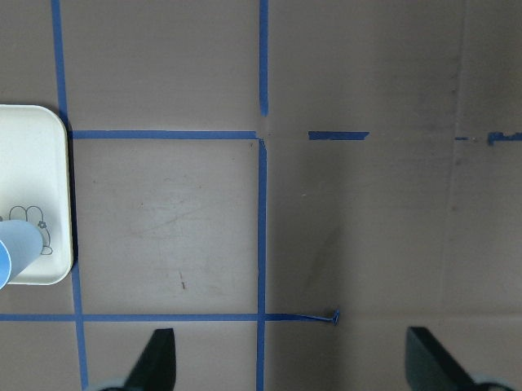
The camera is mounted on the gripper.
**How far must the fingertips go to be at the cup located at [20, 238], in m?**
I'd put it at 0.399 m.

